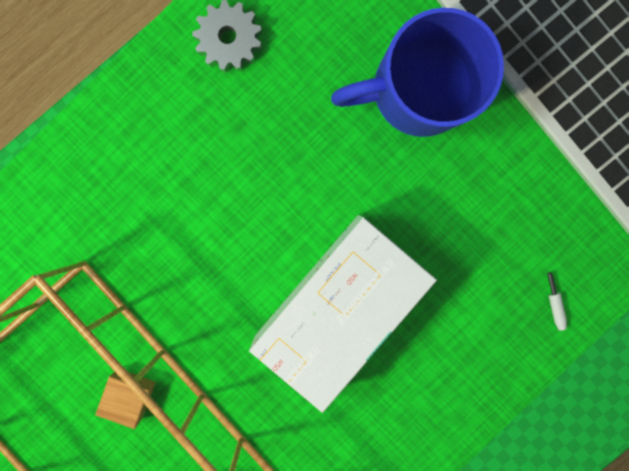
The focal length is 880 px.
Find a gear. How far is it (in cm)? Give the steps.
Pixel: (222, 25)
Endpoints: (193, 36), (259, 36)
Apparent span = 259 - 193 = 66 px
True span ≈ 5.2 cm
Distance = focal length * true span / apparent span = 880 * 5.2 / 66 = 69.3 cm
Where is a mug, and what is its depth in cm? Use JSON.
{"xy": [432, 74], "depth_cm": 69.4}
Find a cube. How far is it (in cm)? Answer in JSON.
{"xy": [123, 401], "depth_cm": 67.8}
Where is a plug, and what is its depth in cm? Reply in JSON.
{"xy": [556, 305], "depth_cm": 69.8}
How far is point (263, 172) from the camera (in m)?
0.70
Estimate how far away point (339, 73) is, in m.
0.70
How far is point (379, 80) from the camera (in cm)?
60.1
